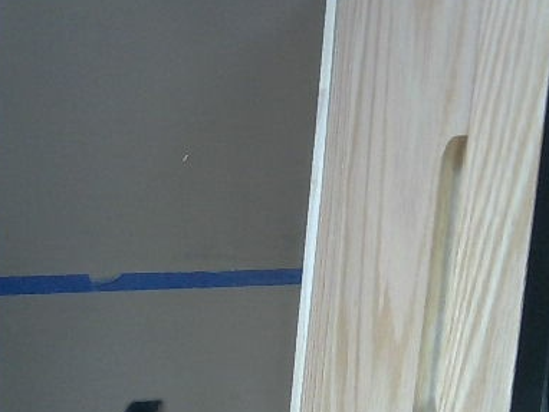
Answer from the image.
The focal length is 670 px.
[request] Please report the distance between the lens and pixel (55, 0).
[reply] 358mm
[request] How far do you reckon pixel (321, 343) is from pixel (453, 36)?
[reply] 179mm
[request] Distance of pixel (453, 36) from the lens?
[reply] 272mm
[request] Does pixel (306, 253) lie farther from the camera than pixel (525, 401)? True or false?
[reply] true
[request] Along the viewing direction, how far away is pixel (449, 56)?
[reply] 275mm
